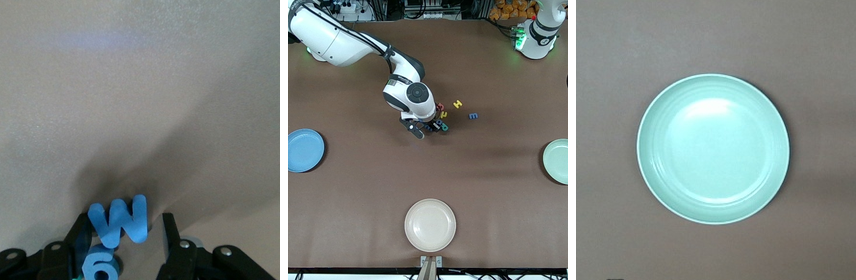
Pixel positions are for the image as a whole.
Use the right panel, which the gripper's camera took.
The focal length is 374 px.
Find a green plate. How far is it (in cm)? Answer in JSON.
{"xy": [712, 147], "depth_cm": 50.7}
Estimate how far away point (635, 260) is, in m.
0.548
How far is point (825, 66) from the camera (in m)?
0.485
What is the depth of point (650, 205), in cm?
53.1
